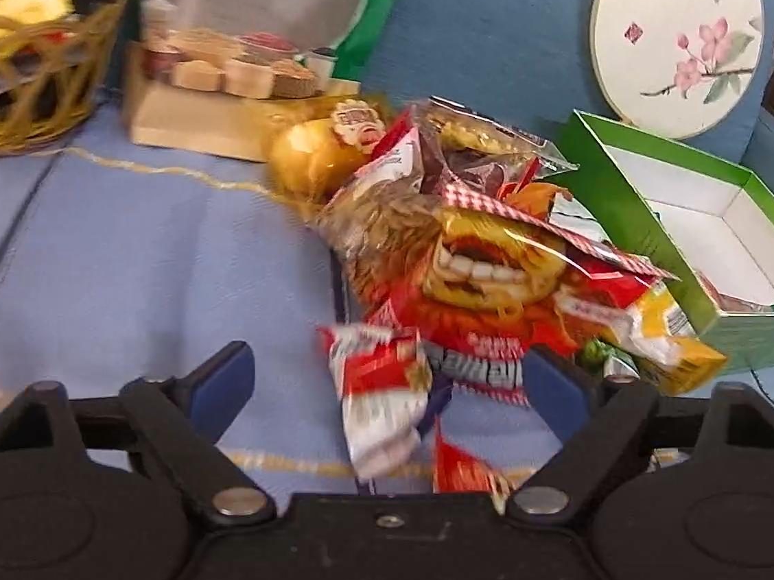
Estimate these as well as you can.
If a pan meant to centre the green box @ 713,241 went the right way but far too far, which edge of the view would the green box @ 713,241 drift toward, left or right?
A: right B: left
=> B
With sorted(objs, key=lambda o: o.x), would the green box @ 713,241 appear before or after a detection at the image's centre column?
A: after B: before
=> A
